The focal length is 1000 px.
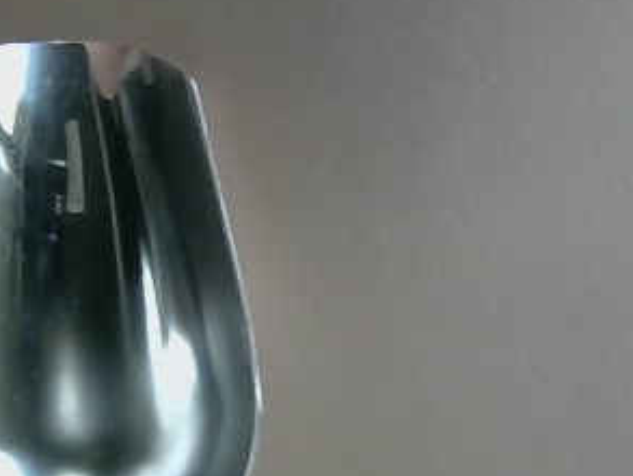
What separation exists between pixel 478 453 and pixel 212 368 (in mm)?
93

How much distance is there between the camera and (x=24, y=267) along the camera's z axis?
25.6 cm

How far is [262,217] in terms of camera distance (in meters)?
0.29

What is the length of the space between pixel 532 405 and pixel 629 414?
0.03 m

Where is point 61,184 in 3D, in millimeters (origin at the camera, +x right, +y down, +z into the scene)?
(-67, -14, 260)

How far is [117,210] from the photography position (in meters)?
0.26

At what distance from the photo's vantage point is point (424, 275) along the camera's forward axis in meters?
0.29

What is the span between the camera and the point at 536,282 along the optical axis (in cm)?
29.9

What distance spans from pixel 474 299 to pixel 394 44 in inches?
3.04

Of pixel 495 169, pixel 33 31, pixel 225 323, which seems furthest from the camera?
pixel 495 169

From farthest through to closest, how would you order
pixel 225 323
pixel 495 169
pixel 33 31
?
1. pixel 495 169
2. pixel 33 31
3. pixel 225 323

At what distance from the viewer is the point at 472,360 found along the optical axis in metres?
0.30

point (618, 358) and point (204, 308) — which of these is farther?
point (618, 358)

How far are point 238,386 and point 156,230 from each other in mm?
46

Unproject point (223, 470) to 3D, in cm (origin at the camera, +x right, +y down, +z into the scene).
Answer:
(-2.4, 6.0, 25.3)

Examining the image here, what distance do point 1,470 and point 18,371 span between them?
0.03m

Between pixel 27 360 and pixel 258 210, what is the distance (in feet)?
0.25

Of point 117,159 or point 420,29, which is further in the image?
point 420,29

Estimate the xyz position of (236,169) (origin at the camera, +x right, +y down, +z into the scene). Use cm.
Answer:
(-2.3, -1.9, 28.4)

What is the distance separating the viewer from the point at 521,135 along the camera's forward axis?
29.6cm

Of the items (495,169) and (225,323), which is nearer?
(225,323)

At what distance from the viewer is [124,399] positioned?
0.26 m

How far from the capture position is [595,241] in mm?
301
